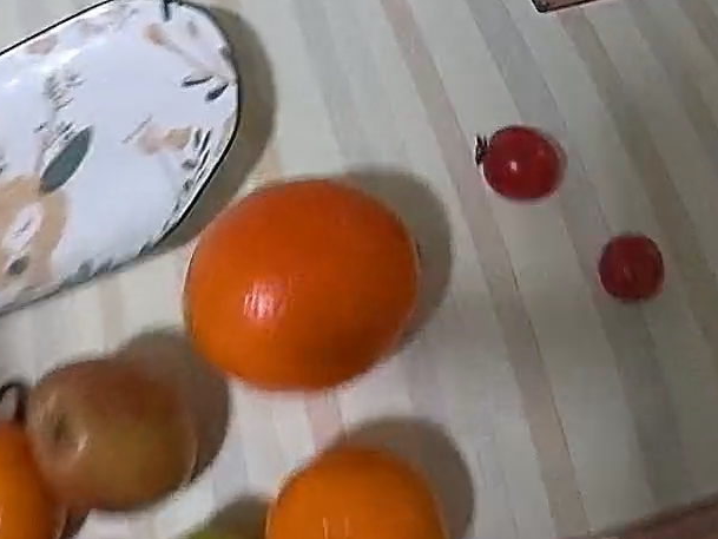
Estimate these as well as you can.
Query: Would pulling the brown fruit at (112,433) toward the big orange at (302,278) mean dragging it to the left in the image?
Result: No
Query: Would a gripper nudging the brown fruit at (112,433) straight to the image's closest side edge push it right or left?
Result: Left
